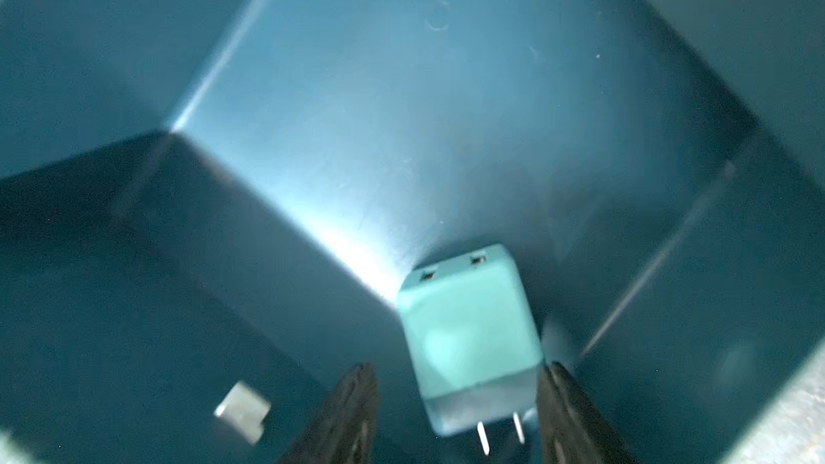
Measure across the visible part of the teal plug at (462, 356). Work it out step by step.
Actual span ~ 4.1 cm
Edge pixels: (414, 371), (538, 333)
Apparent span = sqrt((538 - 414)**2 + (371 - 333)**2) = 130 px
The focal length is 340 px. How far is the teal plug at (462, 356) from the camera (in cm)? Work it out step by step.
Distance from the camera = focal length * actual span / apparent span = 340 * 4.1 / 130 = 10.7 cm
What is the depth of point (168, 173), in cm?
13.3
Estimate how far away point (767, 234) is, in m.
0.100
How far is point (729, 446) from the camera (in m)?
0.076
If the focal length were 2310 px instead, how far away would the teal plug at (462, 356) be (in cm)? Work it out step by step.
Distance from the camera = focal length * actual span / apparent span = 2310 * 4.1 / 130 = 72.9 cm
